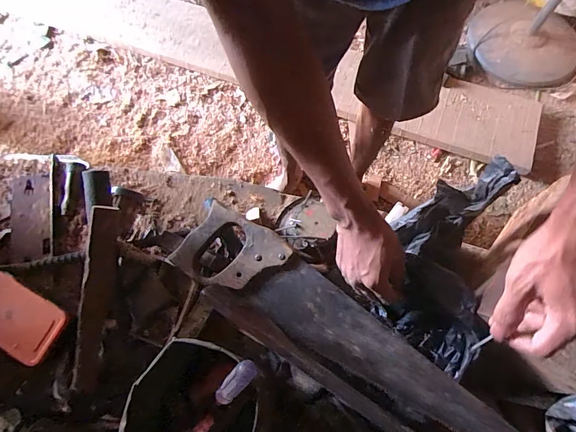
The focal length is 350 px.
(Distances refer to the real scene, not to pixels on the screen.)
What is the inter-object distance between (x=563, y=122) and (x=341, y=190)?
1235mm

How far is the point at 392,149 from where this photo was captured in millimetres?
1164

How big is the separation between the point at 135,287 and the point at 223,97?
91.2 centimetres

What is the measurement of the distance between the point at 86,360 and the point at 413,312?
0.454 meters

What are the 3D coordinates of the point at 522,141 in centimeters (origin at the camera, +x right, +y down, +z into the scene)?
(75.8, -24.0, 109.9)

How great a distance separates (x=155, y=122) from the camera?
50.28 inches

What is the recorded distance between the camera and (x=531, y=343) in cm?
28.7

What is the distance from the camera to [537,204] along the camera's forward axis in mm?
463

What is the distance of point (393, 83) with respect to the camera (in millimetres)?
652

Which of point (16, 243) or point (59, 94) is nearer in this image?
point (16, 243)

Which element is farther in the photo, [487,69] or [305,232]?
[487,69]

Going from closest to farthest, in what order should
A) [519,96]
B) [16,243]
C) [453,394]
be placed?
[453,394]
[16,243]
[519,96]

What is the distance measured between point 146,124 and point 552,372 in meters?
1.288

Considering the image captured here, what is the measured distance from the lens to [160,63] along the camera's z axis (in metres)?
1.359

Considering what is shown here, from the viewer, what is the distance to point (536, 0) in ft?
3.980

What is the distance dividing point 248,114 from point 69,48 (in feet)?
2.647

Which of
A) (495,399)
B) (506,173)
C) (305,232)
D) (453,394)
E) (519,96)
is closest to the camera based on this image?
(506,173)

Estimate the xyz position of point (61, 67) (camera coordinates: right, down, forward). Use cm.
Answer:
(-88.1, -58.0, 144.7)

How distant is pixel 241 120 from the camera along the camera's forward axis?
1259 mm

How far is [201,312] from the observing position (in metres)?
0.555

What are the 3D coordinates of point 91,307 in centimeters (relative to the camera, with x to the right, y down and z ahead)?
(-26.9, 12.5, 50.5)

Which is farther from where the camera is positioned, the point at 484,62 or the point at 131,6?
the point at 131,6

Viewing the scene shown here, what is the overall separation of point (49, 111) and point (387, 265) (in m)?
1.439
